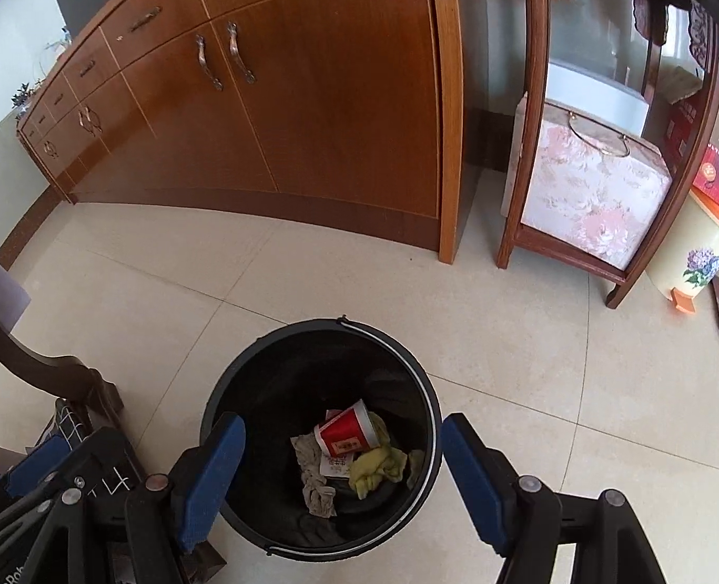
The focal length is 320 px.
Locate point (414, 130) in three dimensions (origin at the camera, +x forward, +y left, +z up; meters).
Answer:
(0.470, -0.090, 0.261)

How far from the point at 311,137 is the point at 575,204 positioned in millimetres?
497

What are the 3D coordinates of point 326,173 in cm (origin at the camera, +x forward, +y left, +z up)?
(62.9, 6.5, 24.3)

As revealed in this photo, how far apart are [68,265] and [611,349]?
6.213ft

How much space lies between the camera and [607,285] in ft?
1.924

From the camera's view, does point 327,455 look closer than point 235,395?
No

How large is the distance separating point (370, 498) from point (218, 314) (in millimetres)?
504

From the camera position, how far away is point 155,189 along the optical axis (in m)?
0.945

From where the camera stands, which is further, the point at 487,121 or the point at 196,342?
the point at 487,121

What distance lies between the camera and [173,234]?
0.906 metres

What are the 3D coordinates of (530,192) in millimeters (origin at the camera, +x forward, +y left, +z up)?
(513, -311, 189)

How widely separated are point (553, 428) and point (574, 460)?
0.243 ft

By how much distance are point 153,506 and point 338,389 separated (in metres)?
0.417

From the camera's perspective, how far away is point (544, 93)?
0.338m

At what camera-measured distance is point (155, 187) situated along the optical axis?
932 mm

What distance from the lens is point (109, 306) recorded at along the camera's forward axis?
2.548 feet

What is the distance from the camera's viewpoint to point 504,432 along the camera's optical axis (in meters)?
0.455

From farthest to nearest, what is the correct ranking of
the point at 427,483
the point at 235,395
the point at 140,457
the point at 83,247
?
the point at 83,247 → the point at 140,457 → the point at 235,395 → the point at 427,483

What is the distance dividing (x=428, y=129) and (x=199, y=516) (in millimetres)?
527

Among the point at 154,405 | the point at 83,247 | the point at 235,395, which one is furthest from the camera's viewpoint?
the point at 83,247

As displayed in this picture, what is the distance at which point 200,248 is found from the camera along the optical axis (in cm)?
83.0

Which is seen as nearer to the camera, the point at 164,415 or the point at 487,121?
the point at 164,415

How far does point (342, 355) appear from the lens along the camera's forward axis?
14.81 inches
